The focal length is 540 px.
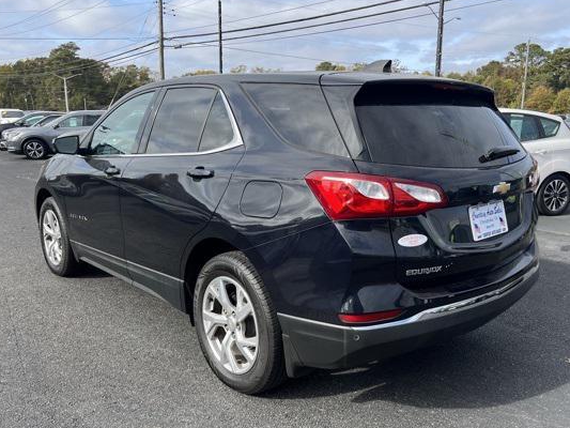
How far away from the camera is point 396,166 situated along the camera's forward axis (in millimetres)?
2560

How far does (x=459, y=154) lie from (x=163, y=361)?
2183mm

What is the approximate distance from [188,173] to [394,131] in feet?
4.13

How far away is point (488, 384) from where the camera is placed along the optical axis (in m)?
3.12

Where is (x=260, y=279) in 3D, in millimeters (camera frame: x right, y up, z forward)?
(-125, -335, 2767)

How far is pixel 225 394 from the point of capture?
120 inches

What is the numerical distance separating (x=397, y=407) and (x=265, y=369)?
75 centimetres

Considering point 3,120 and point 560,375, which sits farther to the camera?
point 3,120

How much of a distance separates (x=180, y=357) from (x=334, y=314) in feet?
4.67

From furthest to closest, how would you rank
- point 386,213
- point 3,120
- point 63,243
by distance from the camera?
point 3,120 > point 63,243 > point 386,213

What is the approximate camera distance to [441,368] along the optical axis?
131 inches

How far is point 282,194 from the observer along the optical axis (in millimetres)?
2687

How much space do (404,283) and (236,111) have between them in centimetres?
139

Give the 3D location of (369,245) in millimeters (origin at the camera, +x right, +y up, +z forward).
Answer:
(381, -142, 2441)

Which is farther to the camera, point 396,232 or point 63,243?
point 63,243

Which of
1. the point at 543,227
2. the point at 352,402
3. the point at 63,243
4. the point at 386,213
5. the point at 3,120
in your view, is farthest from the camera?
the point at 3,120

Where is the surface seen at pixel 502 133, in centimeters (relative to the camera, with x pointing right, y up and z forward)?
(135, 50, 338)

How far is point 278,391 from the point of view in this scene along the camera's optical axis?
3.06 m

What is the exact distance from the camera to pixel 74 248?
478 cm

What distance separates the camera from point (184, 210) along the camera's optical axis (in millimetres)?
3242

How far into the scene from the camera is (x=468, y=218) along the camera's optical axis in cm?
274

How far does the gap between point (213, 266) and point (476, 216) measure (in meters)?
1.44

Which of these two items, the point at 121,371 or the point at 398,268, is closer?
the point at 398,268
